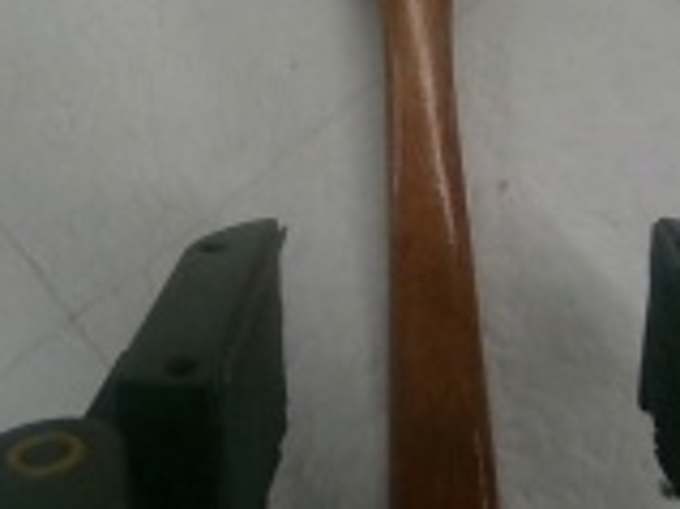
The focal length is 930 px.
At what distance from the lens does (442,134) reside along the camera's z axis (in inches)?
4.73

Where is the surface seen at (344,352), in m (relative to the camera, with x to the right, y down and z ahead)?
(0.001, 0.013, 0.127)

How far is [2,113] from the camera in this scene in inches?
5.15

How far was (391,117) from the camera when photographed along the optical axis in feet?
0.40

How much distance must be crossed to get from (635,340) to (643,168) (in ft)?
0.08

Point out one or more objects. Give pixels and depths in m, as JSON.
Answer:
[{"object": "wooden spoon", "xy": [434, 160], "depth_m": 0.120}]

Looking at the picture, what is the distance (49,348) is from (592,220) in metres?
0.08

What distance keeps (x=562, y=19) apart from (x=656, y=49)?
0.01m

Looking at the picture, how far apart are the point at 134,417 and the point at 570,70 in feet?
0.26

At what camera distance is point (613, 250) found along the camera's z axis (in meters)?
0.12

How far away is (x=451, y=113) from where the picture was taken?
121 mm

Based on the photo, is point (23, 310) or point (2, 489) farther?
point (23, 310)

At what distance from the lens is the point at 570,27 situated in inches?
4.91

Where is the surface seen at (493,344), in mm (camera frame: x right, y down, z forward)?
(21, 12, 125)

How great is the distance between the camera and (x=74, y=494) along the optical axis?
6.5 centimetres

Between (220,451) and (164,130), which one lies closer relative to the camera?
(220,451)

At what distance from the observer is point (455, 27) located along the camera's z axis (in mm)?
126
